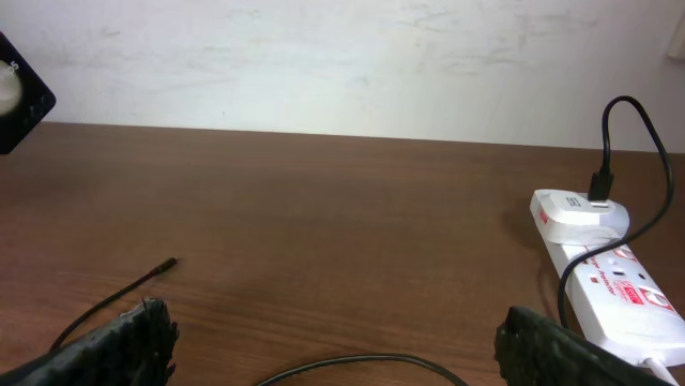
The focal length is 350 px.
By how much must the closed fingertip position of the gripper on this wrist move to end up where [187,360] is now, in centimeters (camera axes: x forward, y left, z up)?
(16.7, 11.5, -9.3)

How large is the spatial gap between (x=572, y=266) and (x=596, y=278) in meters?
0.019

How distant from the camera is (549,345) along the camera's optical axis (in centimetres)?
7.4

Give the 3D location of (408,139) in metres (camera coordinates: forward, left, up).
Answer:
(0.607, -0.120, 0.091)

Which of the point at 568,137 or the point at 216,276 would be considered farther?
the point at 568,137

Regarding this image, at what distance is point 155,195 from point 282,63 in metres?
0.292

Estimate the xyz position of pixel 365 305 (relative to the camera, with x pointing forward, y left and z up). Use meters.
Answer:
(0.305, -0.023, -0.099)

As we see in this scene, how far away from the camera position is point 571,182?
0.474 meters

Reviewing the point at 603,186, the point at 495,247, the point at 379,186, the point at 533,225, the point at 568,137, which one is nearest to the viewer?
the point at 603,186

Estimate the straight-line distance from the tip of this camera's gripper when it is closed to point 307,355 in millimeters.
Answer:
193

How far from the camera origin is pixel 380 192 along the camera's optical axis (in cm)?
46.3

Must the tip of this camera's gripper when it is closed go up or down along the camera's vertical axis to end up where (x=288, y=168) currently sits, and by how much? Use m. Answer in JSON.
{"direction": "up", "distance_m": 0.070}

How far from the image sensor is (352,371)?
0.253 m

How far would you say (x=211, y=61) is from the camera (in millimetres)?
606

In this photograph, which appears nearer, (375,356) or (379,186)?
(375,356)

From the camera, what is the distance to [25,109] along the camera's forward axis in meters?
0.291

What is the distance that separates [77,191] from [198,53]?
29.5cm

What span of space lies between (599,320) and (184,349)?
0.317m

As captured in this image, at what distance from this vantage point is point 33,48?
0.656 m

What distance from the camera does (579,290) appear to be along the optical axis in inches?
11.25

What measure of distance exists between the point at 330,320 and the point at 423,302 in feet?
0.273

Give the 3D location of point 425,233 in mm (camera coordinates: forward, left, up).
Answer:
(387, -96, -46)

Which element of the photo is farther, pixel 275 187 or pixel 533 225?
pixel 275 187

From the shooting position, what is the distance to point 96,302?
0.311 metres

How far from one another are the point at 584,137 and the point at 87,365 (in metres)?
0.674

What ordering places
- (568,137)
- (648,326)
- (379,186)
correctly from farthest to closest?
(568,137), (379,186), (648,326)

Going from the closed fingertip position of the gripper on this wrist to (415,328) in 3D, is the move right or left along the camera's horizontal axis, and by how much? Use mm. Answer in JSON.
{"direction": "right", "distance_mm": 62}
